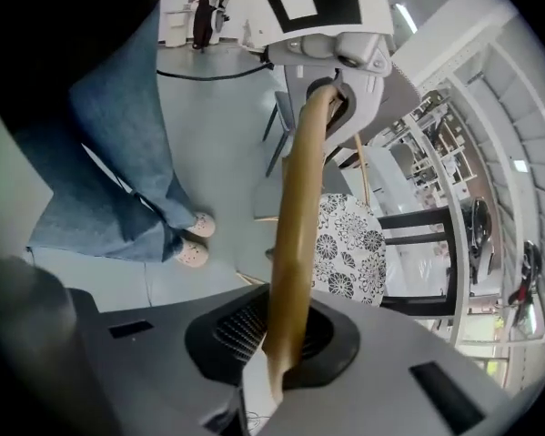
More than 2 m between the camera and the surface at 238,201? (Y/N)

N

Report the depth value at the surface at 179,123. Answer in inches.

Roughly 36.1 in

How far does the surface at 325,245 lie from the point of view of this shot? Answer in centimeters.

Roughly 37.1 cm

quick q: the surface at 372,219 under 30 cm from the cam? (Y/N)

N

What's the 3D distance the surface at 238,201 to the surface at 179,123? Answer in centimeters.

Roughly 91.5 cm

